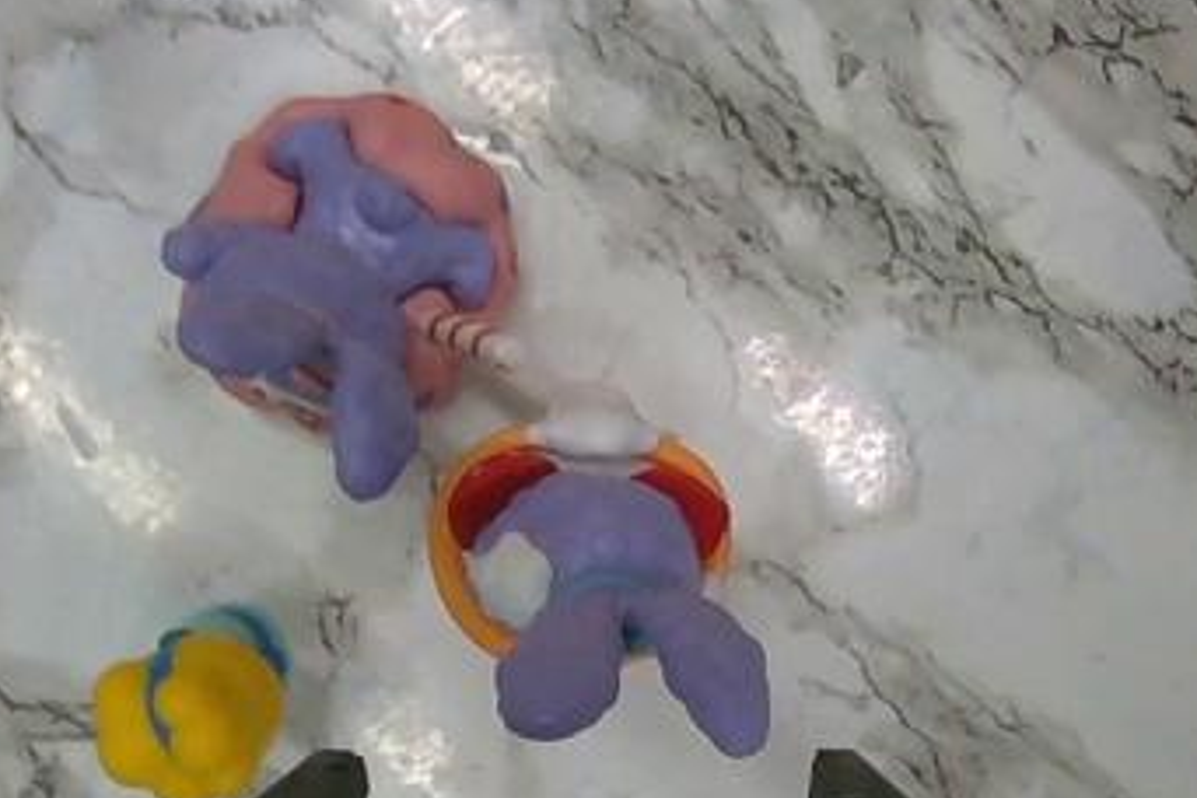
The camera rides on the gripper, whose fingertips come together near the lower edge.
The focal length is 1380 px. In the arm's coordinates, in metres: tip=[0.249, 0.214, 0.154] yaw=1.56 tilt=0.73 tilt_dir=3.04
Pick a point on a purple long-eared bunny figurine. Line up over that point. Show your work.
Purple long-eared bunny figurine: pixel (586, 561)
Going straight down, the gripper lands at: (574, 712)
Gap right in the image ≈ 0.003 m
Gap up in the image ≈ 0.016 m
Image right, in the arm's axes = (cos(yaw), sin(yaw)) = (cos(1.56), sin(1.56)) = (0.011, 1.000)
Image up, in the arm's axes = (-sin(yaw), cos(yaw)) = (-1.000, 0.011)
Move = gap right × image right + gap up × image up = 0.003 × (0.011, 1.000) + 0.016 × (-1.000, 0.011) = (-0.016, 0.003) m
Target = tip + move = (0.249, 0.214) + (-0.016, 0.003) = (0.233, 0.217) m
Length of the move = √((-0.016)² + 0.003²) = 0.016 m
Already lined up (within 0.02 m)? 0.016 < 0.02, so yes
